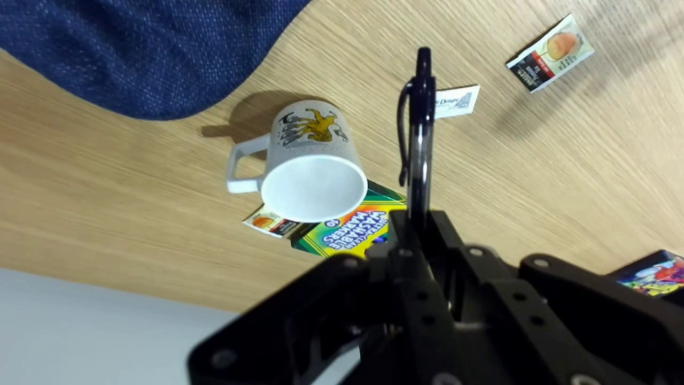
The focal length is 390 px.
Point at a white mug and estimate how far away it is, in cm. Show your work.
Location: (312, 183)
Edges: (274, 119), (310, 222)
Size in the image = √((310 − 274)² + (222 − 119)²) = 109 px
Real size ≈ 10.5 cm
Depth = focal length × real size / size in the image = 390 × 10.5 / 109 = 37.6 cm
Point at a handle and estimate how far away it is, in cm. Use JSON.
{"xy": [241, 185], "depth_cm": 37.5}
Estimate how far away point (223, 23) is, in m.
0.275
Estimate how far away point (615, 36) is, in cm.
35.8
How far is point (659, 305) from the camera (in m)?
0.102
